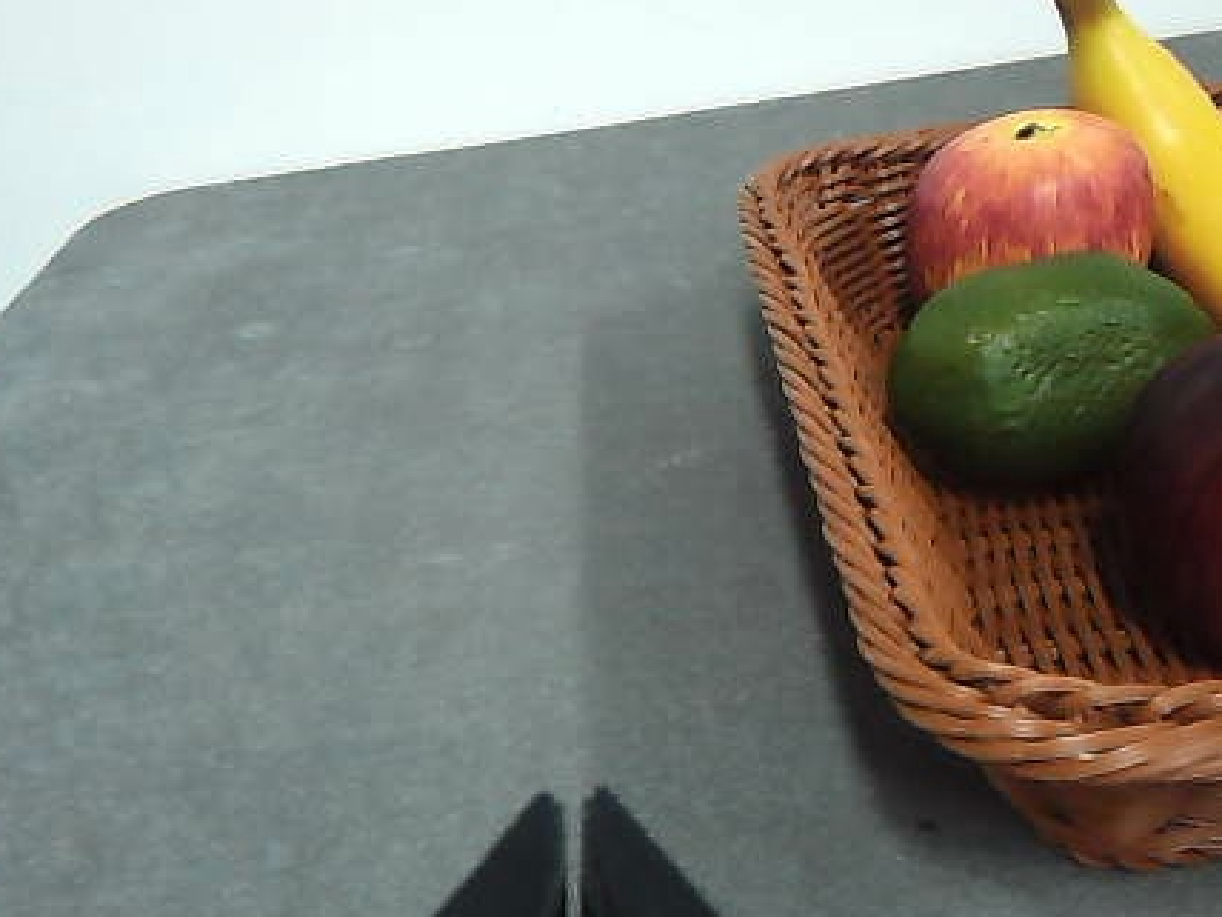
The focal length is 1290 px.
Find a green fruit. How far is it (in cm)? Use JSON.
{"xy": [1020, 367], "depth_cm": 31.1}
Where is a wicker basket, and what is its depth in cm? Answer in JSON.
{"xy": [1140, 715], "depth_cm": 20.3}
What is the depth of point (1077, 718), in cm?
20.5
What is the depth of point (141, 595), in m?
0.380
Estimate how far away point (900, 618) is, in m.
0.229
